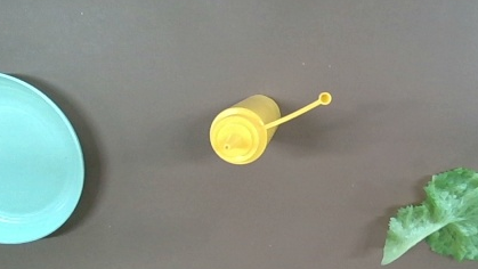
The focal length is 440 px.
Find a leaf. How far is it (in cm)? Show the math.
Position in the image: (466, 214)
Endpoints: (447, 172), (450, 256)
Size in the image = √((450 - 447)² + (256 - 172)²) = 84 px
Actual size ≈ 10.3 cm
Depth = focal length × actual size / size in the image = 440 × 10.3 / 84 = 54.0 cm
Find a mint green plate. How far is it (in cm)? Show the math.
Position in the image: (9, 149)
Endpoints: (10, 76), (10, 243)
Size in the image = 243 - 76 = 167 px
Actual size ≈ 19.3 cm
Depth = focal length × actual size / size in the image = 440 × 19.3 / 167 = 50.9 cm
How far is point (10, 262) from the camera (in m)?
0.55
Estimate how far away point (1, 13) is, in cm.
47.0
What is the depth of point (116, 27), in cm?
47.2
